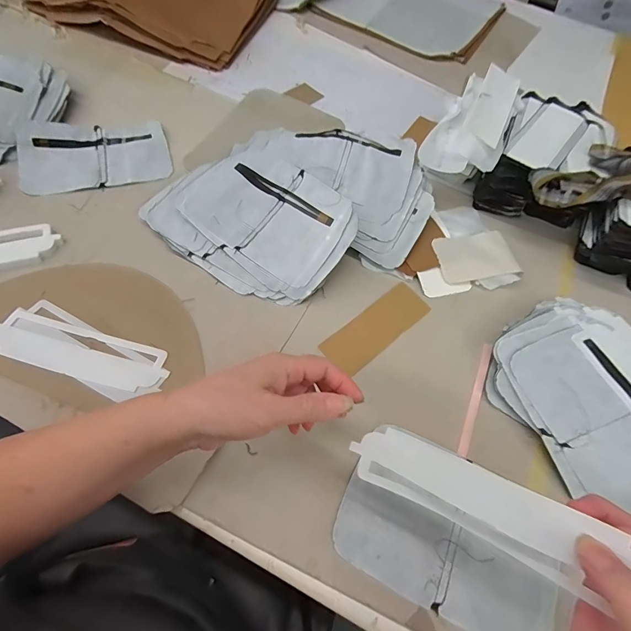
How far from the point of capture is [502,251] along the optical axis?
1.586 feet

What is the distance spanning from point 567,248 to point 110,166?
26.08 inches

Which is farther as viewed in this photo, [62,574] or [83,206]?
[83,206]

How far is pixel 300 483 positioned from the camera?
0.348m

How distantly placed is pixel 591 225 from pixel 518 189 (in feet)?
0.355

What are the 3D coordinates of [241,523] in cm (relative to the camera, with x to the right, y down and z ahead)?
(-6.7, 18.8, 32.6)

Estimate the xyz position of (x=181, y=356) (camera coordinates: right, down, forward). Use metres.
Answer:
(-0.145, 0.044, 0.391)

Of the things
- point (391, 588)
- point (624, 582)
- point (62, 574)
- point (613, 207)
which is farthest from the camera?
point (613, 207)

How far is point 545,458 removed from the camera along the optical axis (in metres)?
0.364

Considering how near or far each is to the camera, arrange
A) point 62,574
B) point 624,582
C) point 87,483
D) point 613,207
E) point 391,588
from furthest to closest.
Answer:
point 613,207 > point 62,574 > point 391,588 > point 87,483 > point 624,582

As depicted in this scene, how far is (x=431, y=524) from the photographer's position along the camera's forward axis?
1.090ft

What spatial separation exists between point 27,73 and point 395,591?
794mm

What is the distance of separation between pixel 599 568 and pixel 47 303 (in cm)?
52.9

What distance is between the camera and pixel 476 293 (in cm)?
46.8

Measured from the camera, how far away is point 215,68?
2.107 ft

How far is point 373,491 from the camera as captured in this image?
34.4 centimetres

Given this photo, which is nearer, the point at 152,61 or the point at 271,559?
the point at 271,559

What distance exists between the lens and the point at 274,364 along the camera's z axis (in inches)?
10.84

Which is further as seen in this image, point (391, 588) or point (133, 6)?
point (133, 6)

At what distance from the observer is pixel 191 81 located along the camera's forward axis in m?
0.623

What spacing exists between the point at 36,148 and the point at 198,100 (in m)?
0.254

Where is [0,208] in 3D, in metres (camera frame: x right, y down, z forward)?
(-0.408, -0.138, 0.467)

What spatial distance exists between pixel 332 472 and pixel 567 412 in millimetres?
248
